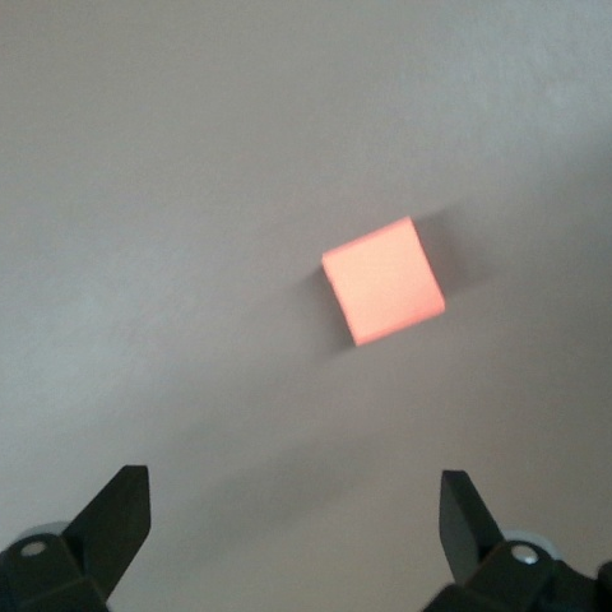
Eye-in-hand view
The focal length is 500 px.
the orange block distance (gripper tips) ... 165mm
